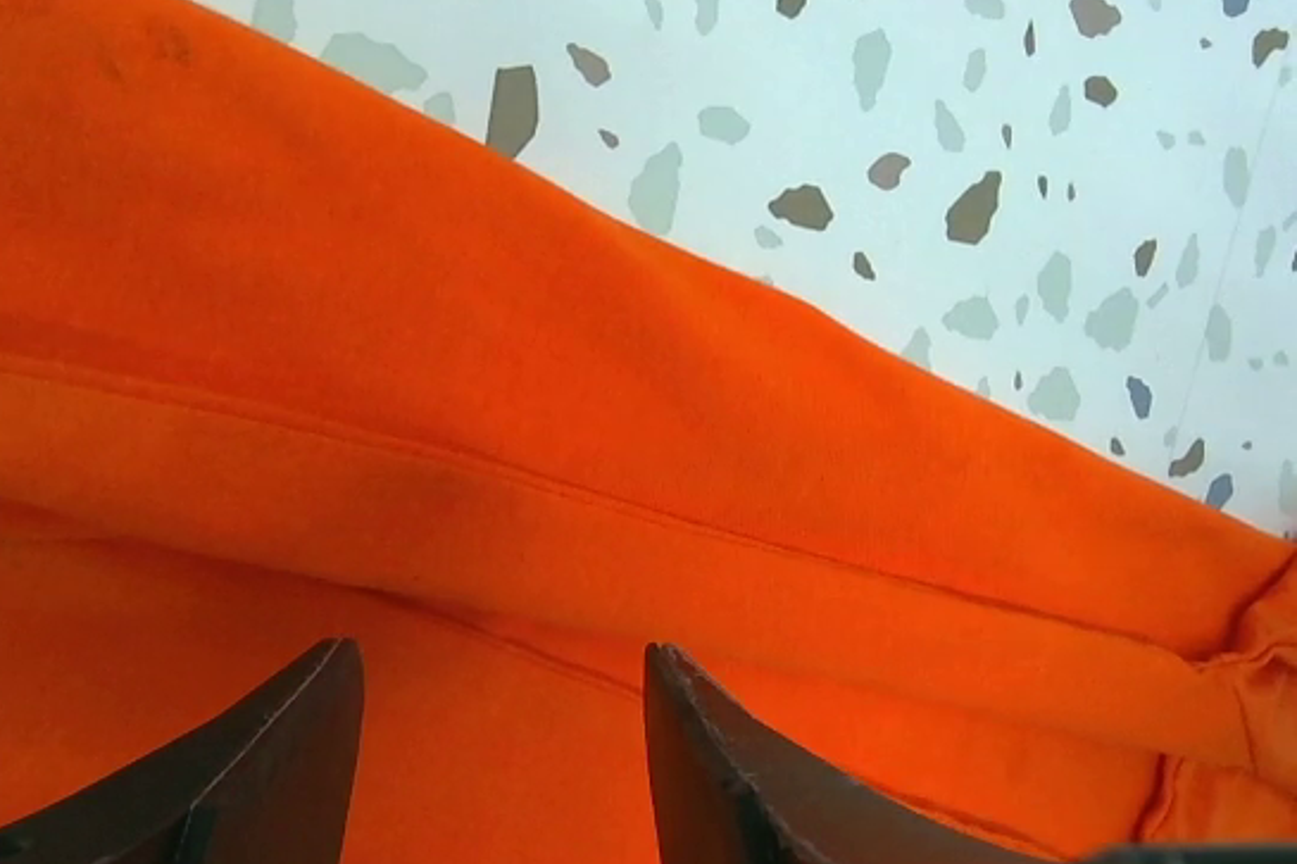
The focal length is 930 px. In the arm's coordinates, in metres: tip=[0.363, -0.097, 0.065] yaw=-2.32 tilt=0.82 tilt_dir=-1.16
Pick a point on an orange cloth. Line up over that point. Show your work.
Orange cloth: at (189, 367)
Where the gripper would land: (423, 605)
Gap right in the image: about -0.043 m
Gap up in the image: about 0.046 m
Image right, in the arm's axes = (cos(yaw), sin(yaw)) = (cos(-2.32), sin(-2.32)) = (-0.681, -0.732)
Image up, in the arm's axes = (-sin(yaw), cos(yaw)) = (0.732, -0.681)
Move = gap right * image right + gap up * image up = -0.043 * (-0.681, -0.732) + 0.046 * (0.732, -0.681) = (0.063, 0.000) m
Goal = tip + move = (0.363, -0.097) + (0.063, 0.000) = (0.426, -0.097) m
Length of the move = sqrt(0.063^2 + 0.000^2) = 0.063 m
Lined up before moving (within 0.02 m)? 0.063 >= 0.02, so no
